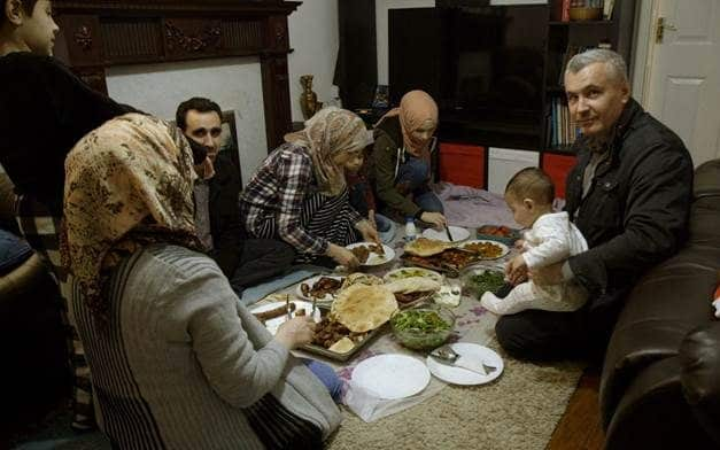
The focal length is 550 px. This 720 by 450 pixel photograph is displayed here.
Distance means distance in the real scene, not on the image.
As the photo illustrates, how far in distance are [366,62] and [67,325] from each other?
3709 millimetres

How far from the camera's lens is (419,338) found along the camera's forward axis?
1995 mm

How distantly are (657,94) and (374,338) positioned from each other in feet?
9.68

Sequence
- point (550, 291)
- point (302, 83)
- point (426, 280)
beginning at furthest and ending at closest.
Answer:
point (302, 83)
point (426, 280)
point (550, 291)

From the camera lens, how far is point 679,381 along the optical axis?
3.52ft

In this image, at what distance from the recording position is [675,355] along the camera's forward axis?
46.1 inches

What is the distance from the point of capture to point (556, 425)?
1729 mm

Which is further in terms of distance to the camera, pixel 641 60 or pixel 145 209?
pixel 641 60

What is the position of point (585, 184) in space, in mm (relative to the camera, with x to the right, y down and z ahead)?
(886, -161, 2176)

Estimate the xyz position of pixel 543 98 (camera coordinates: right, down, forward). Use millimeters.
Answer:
(1304, -901, 3922)

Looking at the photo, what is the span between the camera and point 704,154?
377cm

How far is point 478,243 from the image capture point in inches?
112

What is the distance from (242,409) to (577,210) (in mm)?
1567

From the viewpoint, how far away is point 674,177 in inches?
69.0

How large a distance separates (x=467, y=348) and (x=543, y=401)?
0.32 metres

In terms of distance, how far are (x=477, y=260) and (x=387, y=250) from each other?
45 cm

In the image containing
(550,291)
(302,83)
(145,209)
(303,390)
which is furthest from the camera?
(302,83)

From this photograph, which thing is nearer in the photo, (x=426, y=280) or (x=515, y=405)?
(x=515, y=405)

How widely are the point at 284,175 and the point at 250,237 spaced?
393mm

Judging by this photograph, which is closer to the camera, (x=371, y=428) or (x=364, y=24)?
(x=371, y=428)

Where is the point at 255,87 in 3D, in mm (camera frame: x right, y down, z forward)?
(-744, -977, 3934)

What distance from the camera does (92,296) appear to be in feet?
3.65

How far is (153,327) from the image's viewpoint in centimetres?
110
